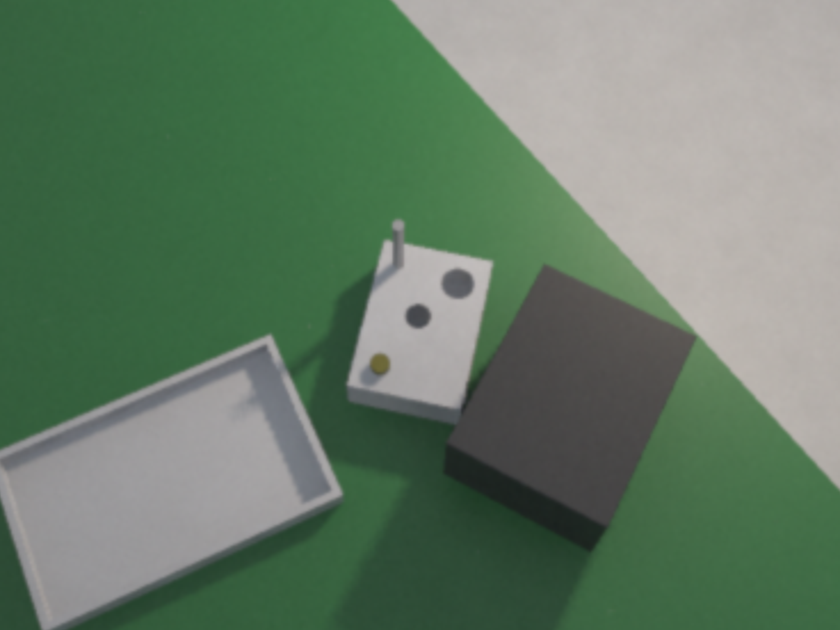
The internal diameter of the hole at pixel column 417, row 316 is 0.019 m.
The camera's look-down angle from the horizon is 67°.
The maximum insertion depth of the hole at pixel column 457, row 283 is 0.018 m.
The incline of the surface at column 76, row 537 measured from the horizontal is 0°.
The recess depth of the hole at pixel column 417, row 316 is 0.026 m.
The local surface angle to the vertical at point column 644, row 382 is 90°.
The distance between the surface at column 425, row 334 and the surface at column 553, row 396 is 0.109 m.
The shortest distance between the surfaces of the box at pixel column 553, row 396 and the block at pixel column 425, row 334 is 0.006 m.
